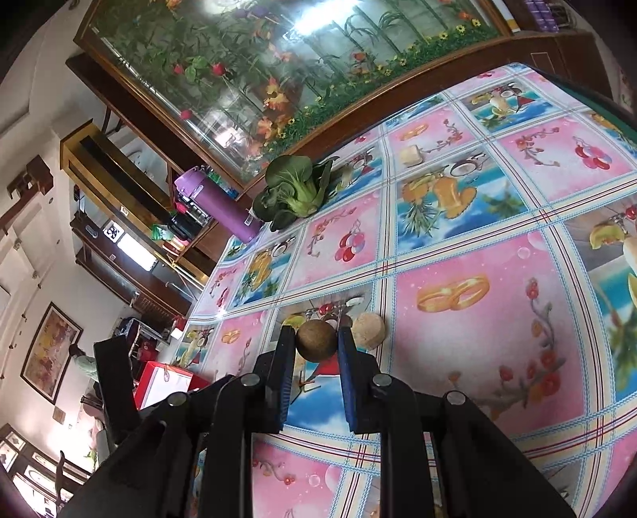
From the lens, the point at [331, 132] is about 42.2 in away.
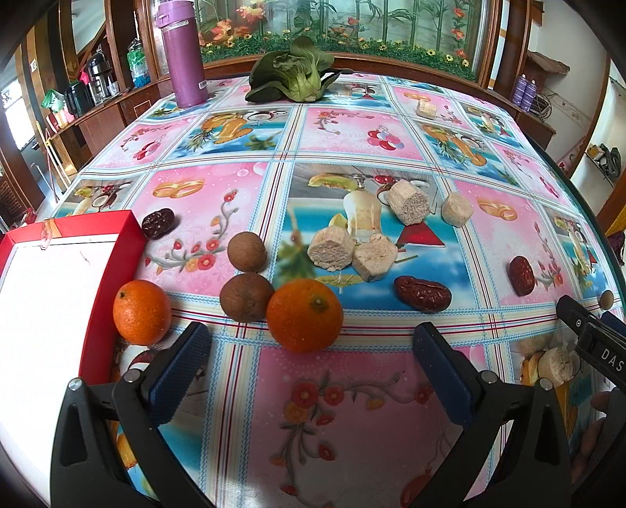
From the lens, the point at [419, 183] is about 7.1 in away.
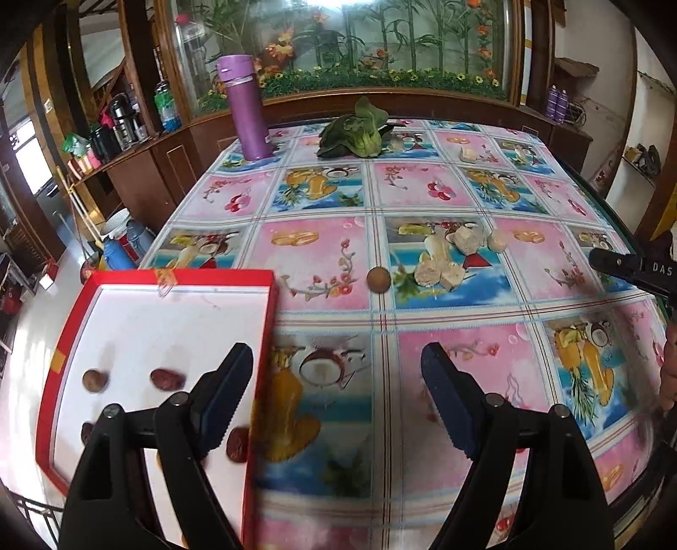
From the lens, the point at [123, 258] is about 47.8 in away.
